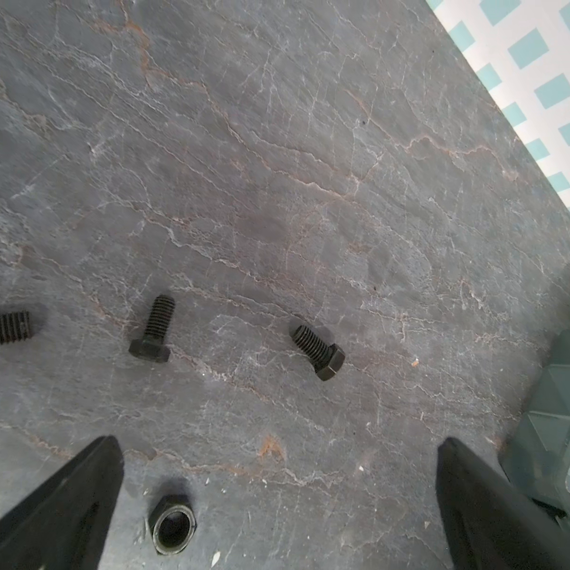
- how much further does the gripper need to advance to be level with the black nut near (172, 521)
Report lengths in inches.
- approx. 1.3 inches
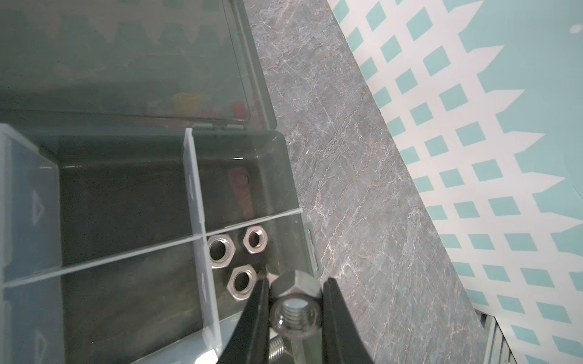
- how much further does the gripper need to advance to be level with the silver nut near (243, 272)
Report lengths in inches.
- approx. 2.3 inches
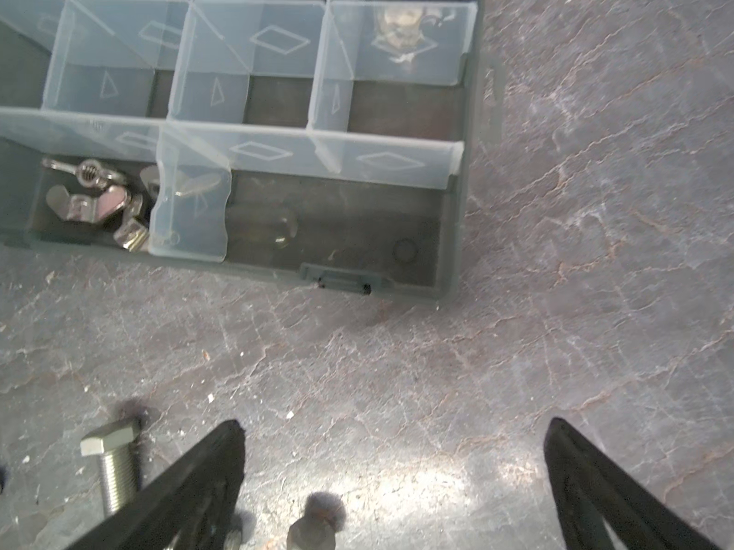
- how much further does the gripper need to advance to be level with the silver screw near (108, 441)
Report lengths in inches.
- approx. 2.2 inches
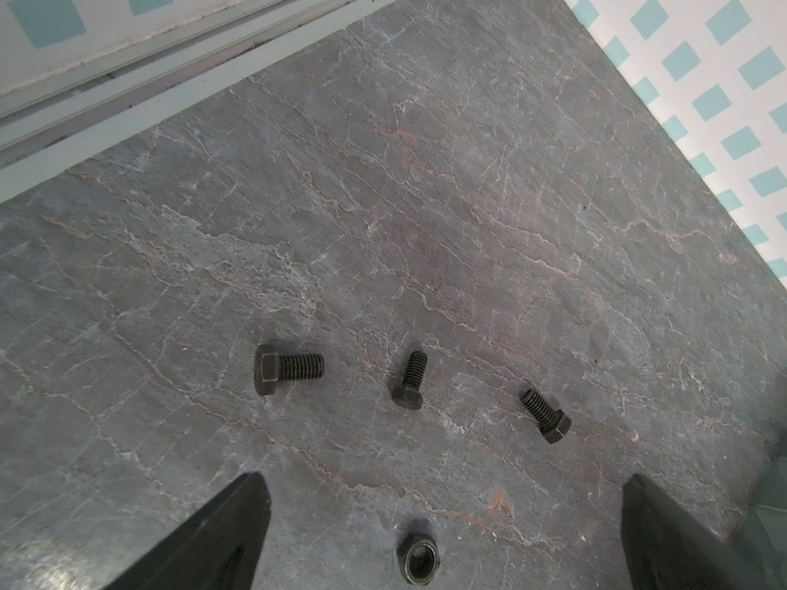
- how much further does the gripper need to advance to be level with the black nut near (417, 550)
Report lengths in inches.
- approx. 2.4 inches
